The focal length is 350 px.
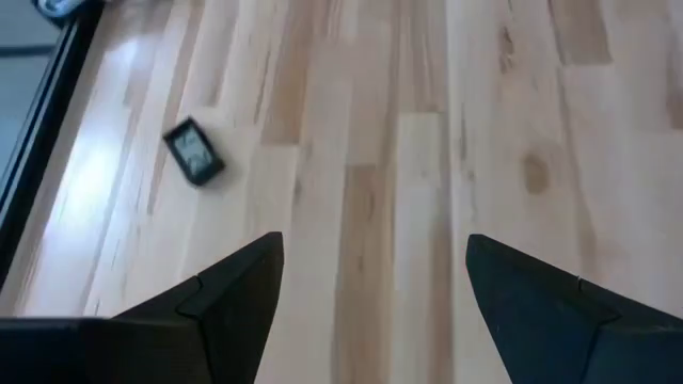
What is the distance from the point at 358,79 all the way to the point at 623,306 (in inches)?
11.69

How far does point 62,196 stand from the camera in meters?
0.345

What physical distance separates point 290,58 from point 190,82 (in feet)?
0.363

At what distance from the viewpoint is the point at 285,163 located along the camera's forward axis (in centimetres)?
31.2

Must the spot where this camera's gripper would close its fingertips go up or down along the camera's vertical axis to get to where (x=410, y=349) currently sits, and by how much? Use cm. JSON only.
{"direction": "down", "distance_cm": 9.2}

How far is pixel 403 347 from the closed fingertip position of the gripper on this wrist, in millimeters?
168

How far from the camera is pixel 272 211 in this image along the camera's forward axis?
0.300 m

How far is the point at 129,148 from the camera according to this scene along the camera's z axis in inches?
13.75

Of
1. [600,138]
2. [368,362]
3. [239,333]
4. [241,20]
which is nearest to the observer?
[239,333]

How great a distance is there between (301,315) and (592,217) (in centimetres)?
23.0

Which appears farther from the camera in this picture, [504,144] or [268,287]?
[504,144]

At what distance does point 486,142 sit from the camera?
0.285m

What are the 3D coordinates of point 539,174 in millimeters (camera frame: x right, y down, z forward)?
(153, -16, 269)

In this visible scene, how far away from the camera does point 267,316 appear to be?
0.092 metres

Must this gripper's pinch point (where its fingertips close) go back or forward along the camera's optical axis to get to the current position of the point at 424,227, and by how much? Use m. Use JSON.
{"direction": "forward", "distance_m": 0.163}

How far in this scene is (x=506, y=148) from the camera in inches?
11.04

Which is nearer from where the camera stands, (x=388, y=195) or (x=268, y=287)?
(x=268, y=287)

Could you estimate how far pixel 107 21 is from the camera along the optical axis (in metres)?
0.415

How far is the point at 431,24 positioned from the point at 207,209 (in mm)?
275

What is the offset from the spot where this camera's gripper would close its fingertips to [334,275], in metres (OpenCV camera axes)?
(-0.017, 0.045, 0.163)

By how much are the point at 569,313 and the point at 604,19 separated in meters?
0.350

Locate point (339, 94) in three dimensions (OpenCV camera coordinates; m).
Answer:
(-0.004, -0.094, 0.326)

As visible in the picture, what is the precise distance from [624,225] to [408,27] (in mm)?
249

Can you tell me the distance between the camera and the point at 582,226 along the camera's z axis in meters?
0.252

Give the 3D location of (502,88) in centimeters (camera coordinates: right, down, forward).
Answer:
(13.7, -9.3, 29.8)

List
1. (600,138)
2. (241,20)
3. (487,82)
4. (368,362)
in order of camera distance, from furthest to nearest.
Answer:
1. (241,20)
2. (487,82)
3. (600,138)
4. (368,362)

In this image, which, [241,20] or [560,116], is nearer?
[560,116]
